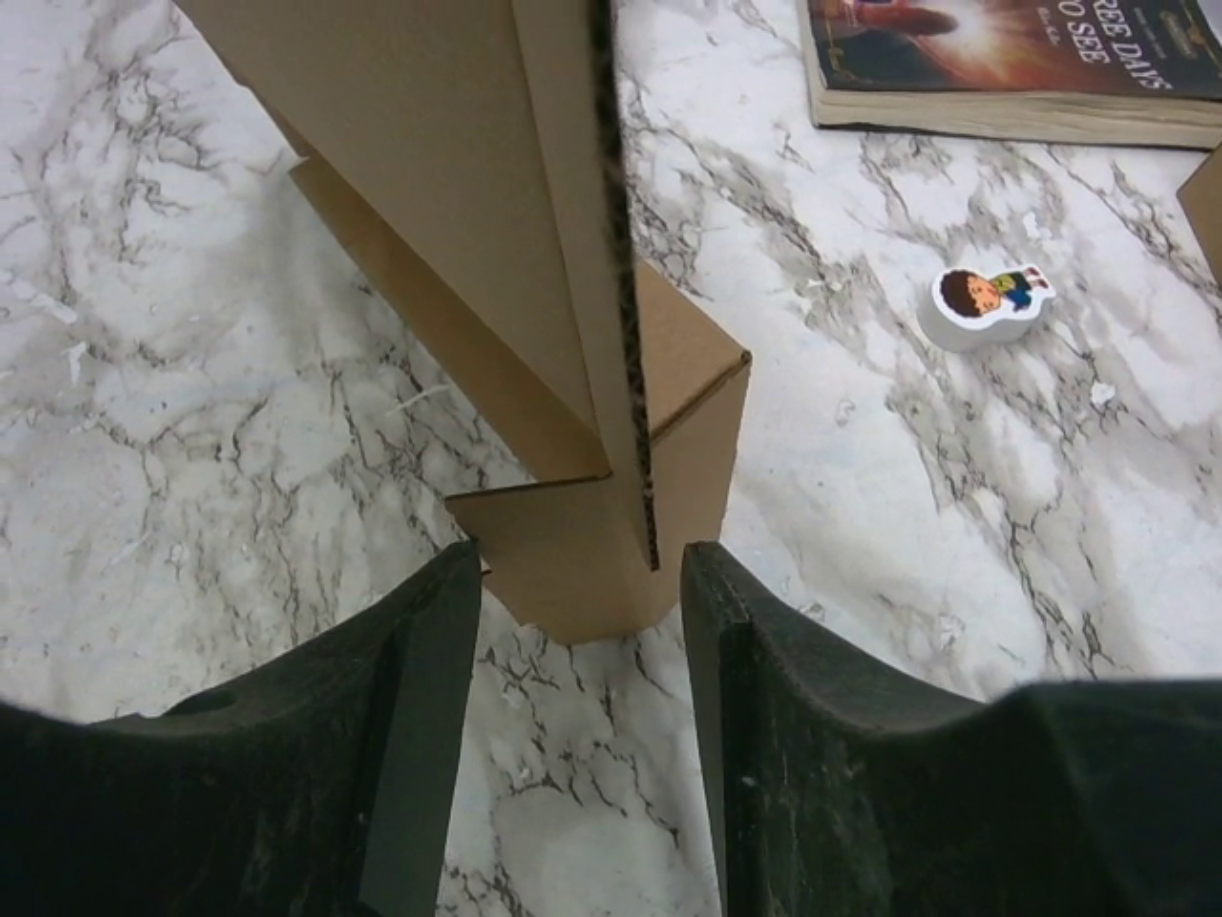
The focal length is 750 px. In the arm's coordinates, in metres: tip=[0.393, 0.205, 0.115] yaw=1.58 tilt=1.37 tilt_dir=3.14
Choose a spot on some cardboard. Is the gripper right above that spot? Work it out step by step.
Cardboard: at (1194, 199)
Spot straight below the gripper: (580, 554)
Gap right in the picture ≈ 0.272 m
Gap up in the picture ≈ 0.199 m
Picture right, in the arm's axes = (cos(yaw), sin(yaw)) = (cos(1.58), sin(1.58)) = (-0.009, 1.000)
Picture up, in the arm's axes = (-sin(yaw), cos(yaw)) = (-1.000, -0.009)
Move = gap right × picture right + gap up × picture up = 0.272 × (-0.009, 1.000) + 0.199 × (-1.000, -0.009) = (-0.201, 0.270) m
Goal = tip + move = (0.393, 0.205) + (-0.201, 0.270) = (0.192, 0.475) m
Distance to move = √((-0.201)² + 0.270²) = 0.337 m
Lined up (within 0.02 m)? 0.337 ≥ 0.02, so no
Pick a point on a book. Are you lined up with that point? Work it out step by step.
Book: at (1062, 71)
Spot straight below the gripper: (580, 554)
Gap right in the picture ≈ 0.229 m
Gap up in the picture ≈ 0.271 m
Picture right, in the arm's axes = (cos(yaw), sin(yaw)) = (cos(1.58), sin(1.58)) = (-0.009, 1.000)
Picture up, in the arm's axes = (-sin(yaw), cos(yaw)) = (-1.000, -0.009)
Move = gap right × picture right + gap up × picture up = 0.229 × (-0.009, 1.000) + 0.271 × (-1.000, -0.009) = (-0.273, 0.227) m
Goal = tip + move = (0.393, 0.205) + (-0.273, 0.227) = (0.120, 0.432) m
Distance to move = √((-0.273)² + 0.227²) = 0.355 m
Lined up (within 0.02 m)? 0.355 ≥ 0.02, so no
